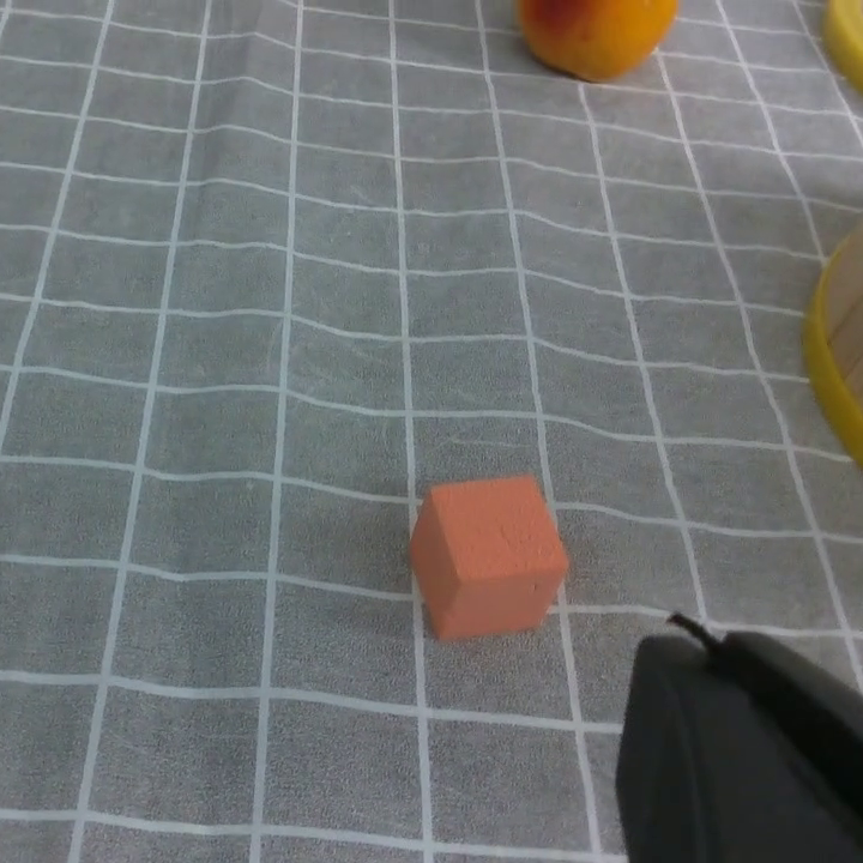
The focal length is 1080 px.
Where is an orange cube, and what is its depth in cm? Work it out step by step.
Location: (488, 553)
Edge pixels: (479, 481), (499, 632)
Size in pixels = √((499 − 479)² + (632 − 481)²) = 152 px
Real size ≈ 4.8 cm
Distance = focal length × real size / size in pixels = 1080 × 4.8 / 152 = 34.1 cm
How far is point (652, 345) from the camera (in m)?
0.437
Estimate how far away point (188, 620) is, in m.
0.334
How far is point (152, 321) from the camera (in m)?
0.412
